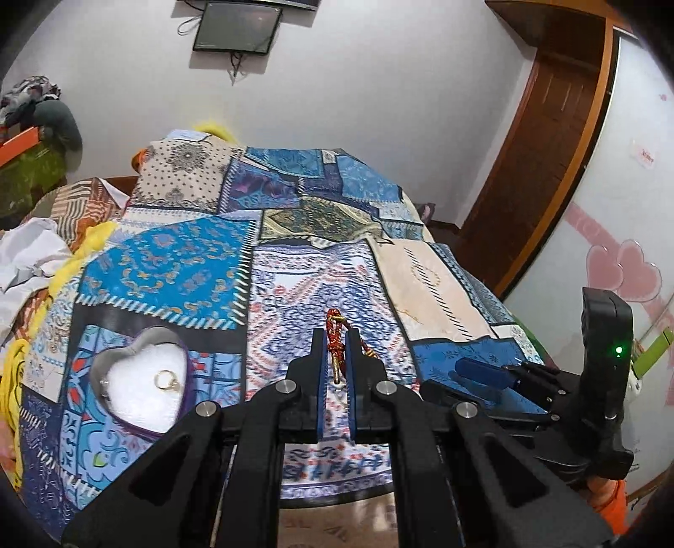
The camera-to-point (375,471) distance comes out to 13.2 centimetres.
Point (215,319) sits 25.0 centimetres from the camera.
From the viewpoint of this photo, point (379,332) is 25.1 centimetres away.
